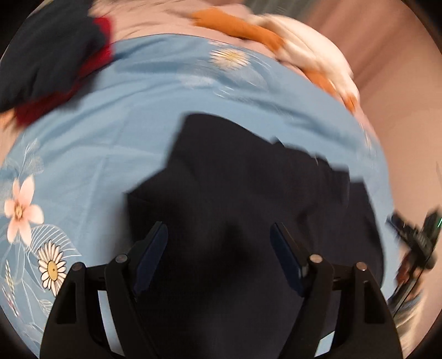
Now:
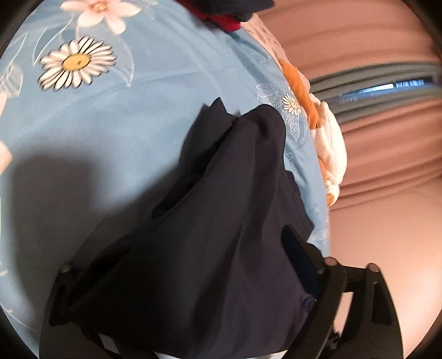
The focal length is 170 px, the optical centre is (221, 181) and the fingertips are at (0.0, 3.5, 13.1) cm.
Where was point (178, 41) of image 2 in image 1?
[73, 157]
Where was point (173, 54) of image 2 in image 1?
[79, 179]
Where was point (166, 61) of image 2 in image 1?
[79, 197]
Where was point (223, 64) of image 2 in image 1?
[128, 105]
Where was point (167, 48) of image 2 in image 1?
[71, 181]
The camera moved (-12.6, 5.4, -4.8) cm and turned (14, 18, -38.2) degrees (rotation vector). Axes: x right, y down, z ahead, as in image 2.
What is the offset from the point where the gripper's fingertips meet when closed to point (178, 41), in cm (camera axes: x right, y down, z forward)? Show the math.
Same point in image 1: (73, 157)
Lens distortion: too large to triangulate
Estimated depth ≈ 15.8 cm
Right of the camera ≈ -5.6 cm
Down from the camera ≈ -18.1 cm
From the fingertips = (right, down, depth) - fingertips = (-5.6, -18.1, 15.8) - (0.0, 3.5, 13.1) = (-5.6, -21.6, 2.7) cm
Would the fingertips close on that exact spot? no
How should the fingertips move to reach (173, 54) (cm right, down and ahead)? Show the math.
Same point in image 1: (79, 179)
Lens distortion: too large to triangulate
Estimated depth ≈ 14.9 cm
Right of the camera ≈ -5.5 cm
Down from the camera ≈ -14.6 cm
From the fingertips = (right, down, depth) - fingertips = (-5.5, -14.6, 14.9) - (0.0, 3.5, 13.1) = (-5.5, -18.1, 1.8) cm
Would the fingertips close on that exact spot? no
